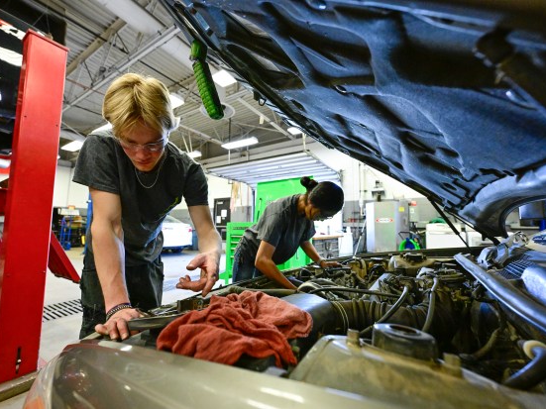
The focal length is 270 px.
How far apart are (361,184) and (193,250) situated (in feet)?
21.3

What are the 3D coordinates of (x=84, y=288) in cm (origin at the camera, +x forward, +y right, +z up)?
(120, -87, -39)

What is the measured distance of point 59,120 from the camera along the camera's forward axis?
5.14 ft

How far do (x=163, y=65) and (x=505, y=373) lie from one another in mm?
6864

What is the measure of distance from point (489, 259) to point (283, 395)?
4.26 feet

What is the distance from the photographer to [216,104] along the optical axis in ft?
3.25

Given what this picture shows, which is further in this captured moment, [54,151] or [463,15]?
[54,151]

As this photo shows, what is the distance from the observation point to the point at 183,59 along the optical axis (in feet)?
14.8

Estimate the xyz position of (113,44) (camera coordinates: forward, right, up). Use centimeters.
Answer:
(486, -298, 299)

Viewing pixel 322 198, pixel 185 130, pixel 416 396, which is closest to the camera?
pixel 416 396

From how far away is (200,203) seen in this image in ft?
4.34

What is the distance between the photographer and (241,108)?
7.59 m

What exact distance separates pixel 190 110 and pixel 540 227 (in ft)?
22.3

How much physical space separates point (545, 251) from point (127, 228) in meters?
1.71

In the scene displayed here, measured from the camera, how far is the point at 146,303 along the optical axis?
52.7 inches

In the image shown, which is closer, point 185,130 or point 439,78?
point 439,78

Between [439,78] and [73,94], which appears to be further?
[73,94]

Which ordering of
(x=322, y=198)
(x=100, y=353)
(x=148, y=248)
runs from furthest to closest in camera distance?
(x=322, y=198)
(x=148, y=248)
(x=100, y=353)

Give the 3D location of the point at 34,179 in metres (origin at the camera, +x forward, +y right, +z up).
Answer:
(1.44, -1.33, 0.14)

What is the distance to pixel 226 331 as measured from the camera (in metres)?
0.50

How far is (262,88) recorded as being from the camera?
1038 mm

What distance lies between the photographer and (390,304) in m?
0.92

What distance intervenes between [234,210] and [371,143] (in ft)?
28.1
